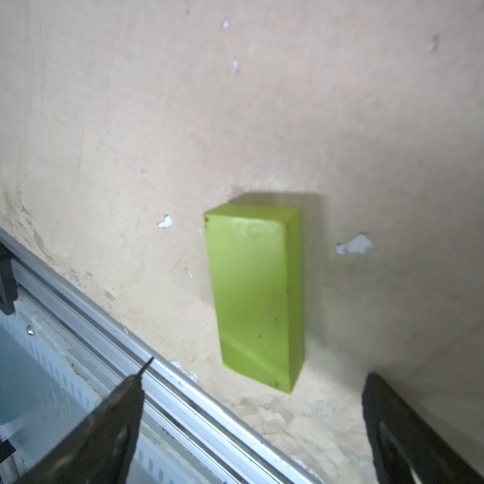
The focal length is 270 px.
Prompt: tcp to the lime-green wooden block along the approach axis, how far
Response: Approx. 12 mm.

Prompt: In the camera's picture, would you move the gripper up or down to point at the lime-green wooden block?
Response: Up.

